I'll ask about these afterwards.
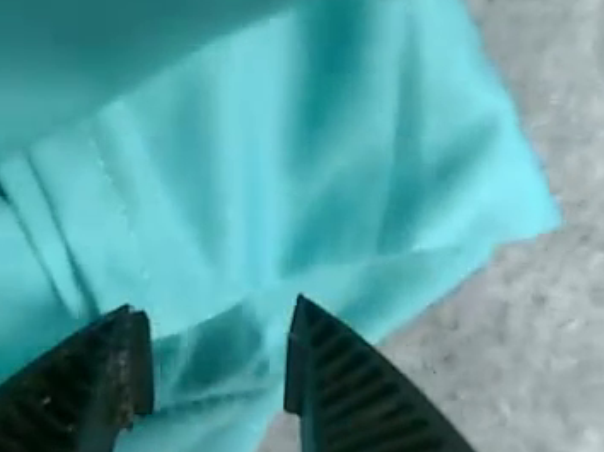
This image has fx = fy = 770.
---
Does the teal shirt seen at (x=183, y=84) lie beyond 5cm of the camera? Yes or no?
yes
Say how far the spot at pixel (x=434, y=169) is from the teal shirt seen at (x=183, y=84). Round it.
5cm
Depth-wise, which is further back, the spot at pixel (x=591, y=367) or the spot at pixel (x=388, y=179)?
the spot at pixel (x=591, y=367)
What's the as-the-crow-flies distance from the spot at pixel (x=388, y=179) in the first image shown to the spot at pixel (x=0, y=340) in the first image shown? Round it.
7cm
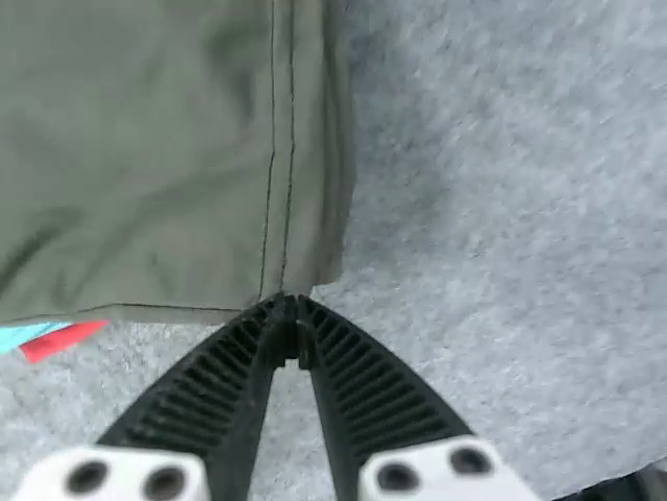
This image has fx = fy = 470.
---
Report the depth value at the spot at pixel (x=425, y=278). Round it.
24cm
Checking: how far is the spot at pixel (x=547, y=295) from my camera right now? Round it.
24cm
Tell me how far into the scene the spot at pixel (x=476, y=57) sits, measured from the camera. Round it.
21cm
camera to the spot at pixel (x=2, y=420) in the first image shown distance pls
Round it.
10cm
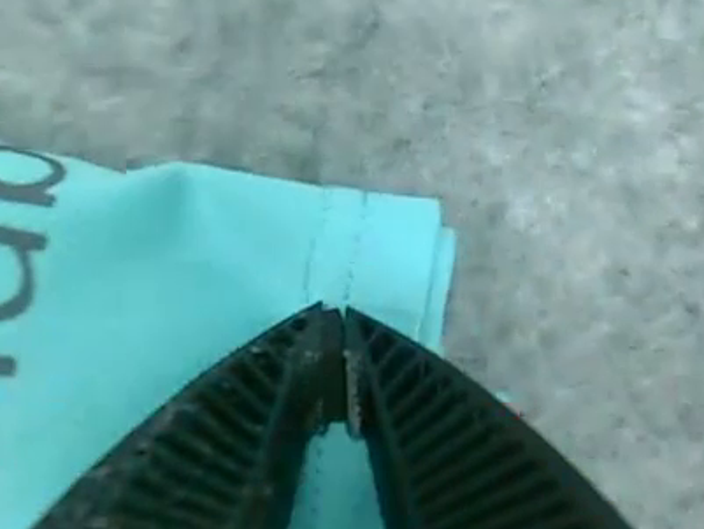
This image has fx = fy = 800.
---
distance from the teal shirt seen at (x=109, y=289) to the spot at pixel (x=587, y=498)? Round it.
8cm
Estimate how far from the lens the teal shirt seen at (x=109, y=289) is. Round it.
13cm
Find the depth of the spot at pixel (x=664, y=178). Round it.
13cm
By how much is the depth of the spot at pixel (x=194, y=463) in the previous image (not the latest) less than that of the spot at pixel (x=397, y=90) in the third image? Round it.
5cm
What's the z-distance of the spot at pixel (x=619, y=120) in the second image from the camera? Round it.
22cm
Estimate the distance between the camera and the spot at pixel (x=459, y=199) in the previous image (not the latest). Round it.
23cm
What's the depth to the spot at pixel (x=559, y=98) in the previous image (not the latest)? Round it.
21cm
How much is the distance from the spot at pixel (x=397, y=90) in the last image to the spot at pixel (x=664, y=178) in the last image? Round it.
5cm
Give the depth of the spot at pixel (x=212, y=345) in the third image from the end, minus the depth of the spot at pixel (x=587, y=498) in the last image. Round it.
5cm
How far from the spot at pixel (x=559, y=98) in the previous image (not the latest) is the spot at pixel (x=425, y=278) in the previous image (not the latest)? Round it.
10cm
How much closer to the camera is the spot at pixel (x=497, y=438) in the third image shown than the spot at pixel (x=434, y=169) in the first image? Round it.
4cm
